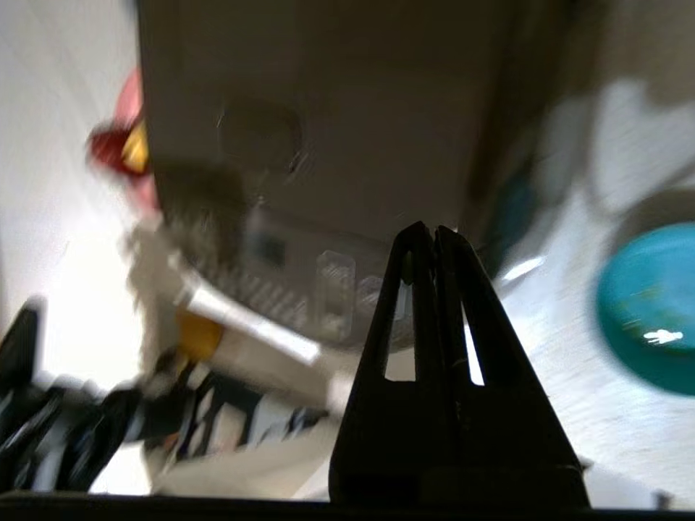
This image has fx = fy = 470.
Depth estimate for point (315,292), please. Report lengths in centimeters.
27.0
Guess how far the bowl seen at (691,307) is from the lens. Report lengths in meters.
0.300
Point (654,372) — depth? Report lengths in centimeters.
30.6
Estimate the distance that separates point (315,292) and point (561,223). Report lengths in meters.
0.210
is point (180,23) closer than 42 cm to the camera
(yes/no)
Yes
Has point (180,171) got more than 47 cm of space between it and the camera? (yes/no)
No
